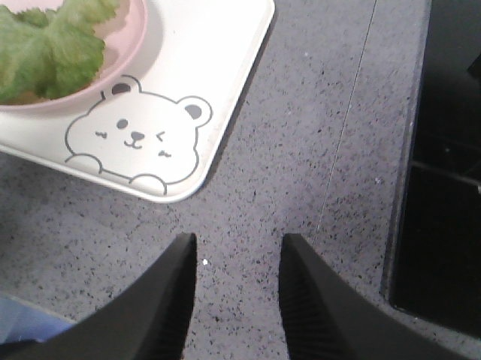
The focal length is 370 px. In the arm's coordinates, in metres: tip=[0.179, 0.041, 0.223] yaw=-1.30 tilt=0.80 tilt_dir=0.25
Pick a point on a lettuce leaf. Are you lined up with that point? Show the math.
Lettuce leaf: at (50, 49)
Where the gripper would land, going straight down: (228, 303)
Gap right in the picture ~ -0.159 m
Gap up in the picture ~ 0.206 m
Picture right, in the arm's axes = (cos(yaw), sin(yaw)) = (cos(-1.30), sin(-1.30)) = (0.267, -0.964)
Picture up, in the arm's axes = (-sin(yaw), cos(yaw)) = (0.964, 0.267)
Move = gap right * picture right + gap up * picture up = -0.159 * (0.267, -0.964) + 0.206 * (0.964, 0.267) = (0.156, 0.208) m
Target = tip + move = (0.179, 0.041) + (0.156, 0.208) = (0.335, 0.249) m
Length of the move = sqrt(0.156**2 + 0.208**2) = 0.260 m
Lined up (within 0.02 m)? 0.260 >= 0.02, so no
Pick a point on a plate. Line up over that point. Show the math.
Plate: at (122, 33)
Where the gripper would land, going straight down: (228, 303)
Gap right in the picture ~ -0.107 m
Gap up in the picture ~ 0.247 m
Picture right, in the arm's axes = (cos(yaw), sin(yaw)) = (cos(-1.30), sin(-1.30)) = (0.267, -0.964)
Picture up, in the arm's axes = (-sin(yaw), cos(yaw)) = (0.964, 0.267)
Move = gap right * picture right + gap up * picture up = -0.107 * (0.267, -0.964) + 0.247 * (0.964, 0.267) = (0.210, 0.169) m
Target = tip + move = (0.179, 0.041) + (0.210, 0.169) = (0.389, 0.210) m
Length of the move = sqrt(0.210**2 + 0.169**2) = 0.270 m
Already lined up (within 0.02 m)? 0.270 >= 0.02, so no
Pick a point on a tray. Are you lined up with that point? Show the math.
Tray: at (143, 138)
Where the gripper would land, going straight down: (228, 303)
Gap right in the picture ~ -0.075 m
Gap up in the picture ~ 0.132 m
Picture right, in the arm's axes = (cos(yaw), sin(yaw)) = (cos(-1.30), sin(-1.30)) = (0.267, -0.964)
Picture up, in the arm's axes = (-sin(yaw), cos(yaw)) = (0.964, 0.267)
Move = gap right * picture right + gap up * picture up = -0.075 * (0.267, -0.964) + 0.132 * (0.964, 0.267) = (0.107, 0.108) m
Target = tip + move = (0.179, 0.041) + (0.107, 0.108) = (0.286, 0.149) m
Length of the move = sqrt(0.107**2 + 0.108**2) = 0.152 m
Lined up (within 0.02 m)? 0.152 >= 0.02, so no
